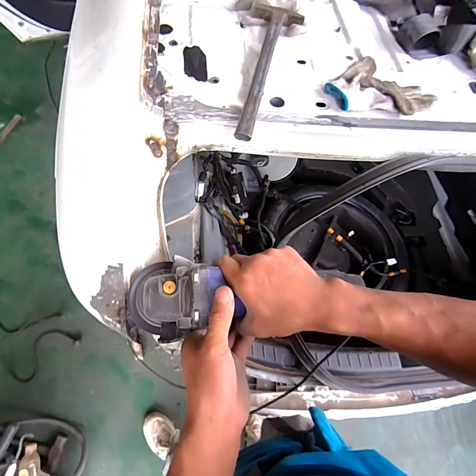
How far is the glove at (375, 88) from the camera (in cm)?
49.2
